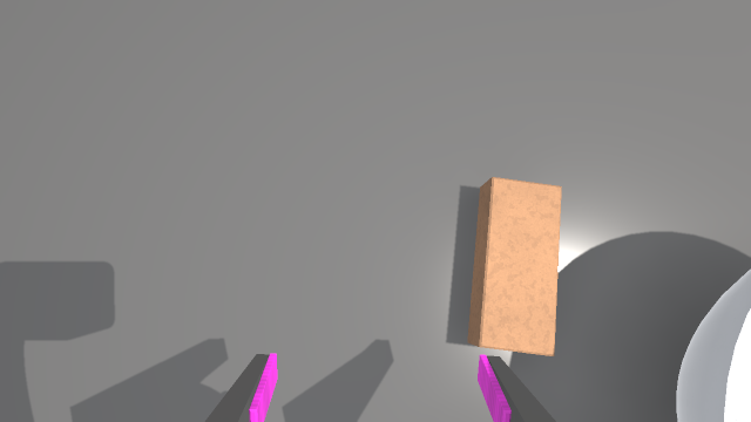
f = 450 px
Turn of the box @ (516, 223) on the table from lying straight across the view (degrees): 83 degrees
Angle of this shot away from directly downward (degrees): 12 degrees
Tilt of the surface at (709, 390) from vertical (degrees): 12 degrees
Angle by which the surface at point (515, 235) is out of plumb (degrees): 90 degrees
